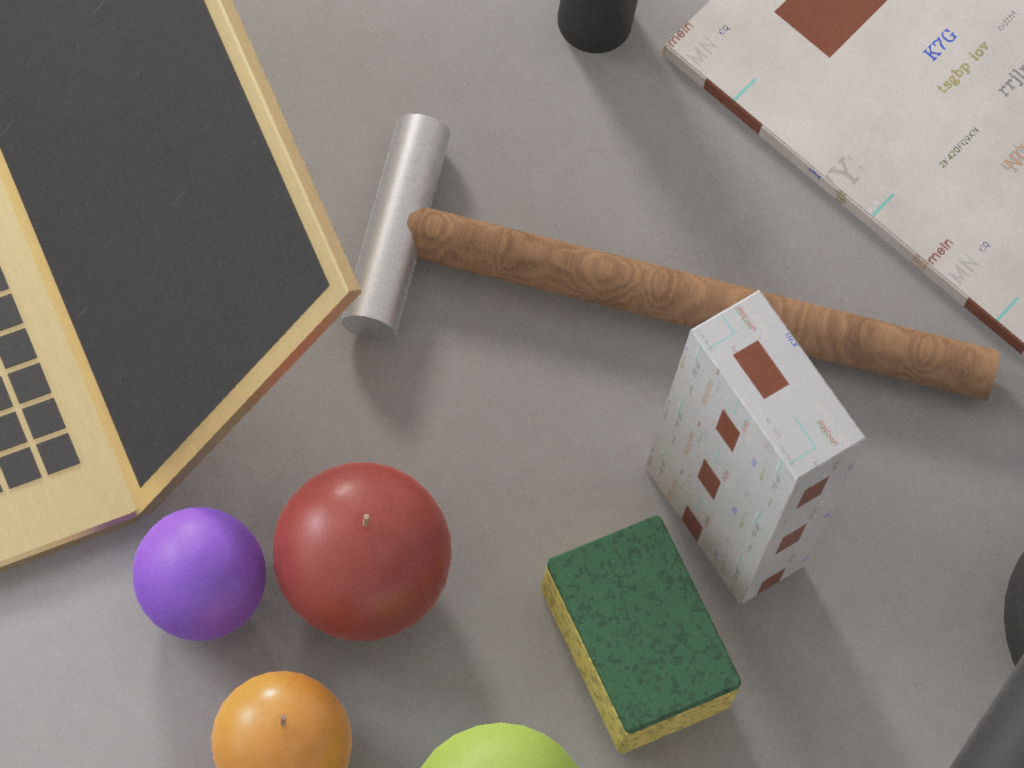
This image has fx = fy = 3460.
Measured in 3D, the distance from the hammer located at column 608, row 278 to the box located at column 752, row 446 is 0.6 ft.
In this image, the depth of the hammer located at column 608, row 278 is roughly 5.4 ft.
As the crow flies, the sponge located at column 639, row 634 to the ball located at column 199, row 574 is 0.7 ft.
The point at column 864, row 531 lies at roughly 5.4 ft from the camera.
